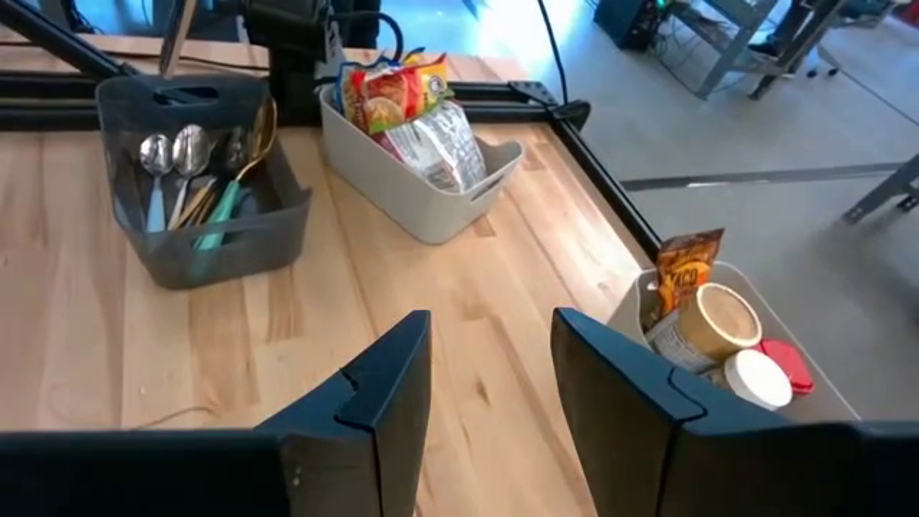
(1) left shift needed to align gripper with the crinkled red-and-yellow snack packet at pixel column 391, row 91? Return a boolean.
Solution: True
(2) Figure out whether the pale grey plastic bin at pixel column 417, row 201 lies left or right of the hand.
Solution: Left.
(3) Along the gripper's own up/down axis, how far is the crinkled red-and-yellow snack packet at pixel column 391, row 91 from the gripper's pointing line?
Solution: Up 1.8 in.
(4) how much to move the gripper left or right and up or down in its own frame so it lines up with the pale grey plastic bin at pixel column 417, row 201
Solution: Left 1.9 in, down 2.1 in.
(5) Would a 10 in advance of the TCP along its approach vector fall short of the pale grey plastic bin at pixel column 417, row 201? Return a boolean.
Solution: True
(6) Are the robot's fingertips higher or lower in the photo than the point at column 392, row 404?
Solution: Higher.
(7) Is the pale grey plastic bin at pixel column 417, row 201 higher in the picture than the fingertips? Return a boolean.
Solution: True.
